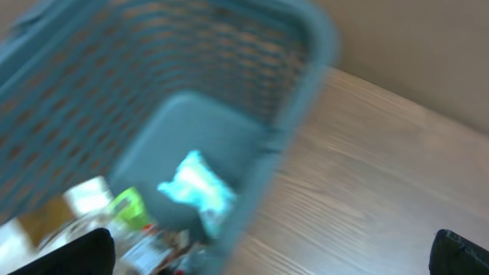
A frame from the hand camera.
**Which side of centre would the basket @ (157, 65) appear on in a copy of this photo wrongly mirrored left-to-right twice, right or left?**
left

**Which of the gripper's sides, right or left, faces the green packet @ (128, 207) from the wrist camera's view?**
left

